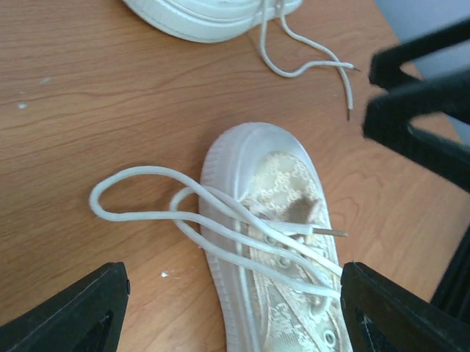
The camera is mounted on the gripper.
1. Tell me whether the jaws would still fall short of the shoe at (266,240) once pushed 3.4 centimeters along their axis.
Yes.
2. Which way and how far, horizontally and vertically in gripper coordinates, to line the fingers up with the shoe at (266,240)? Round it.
2 centimeters right; 4 centimeters down.
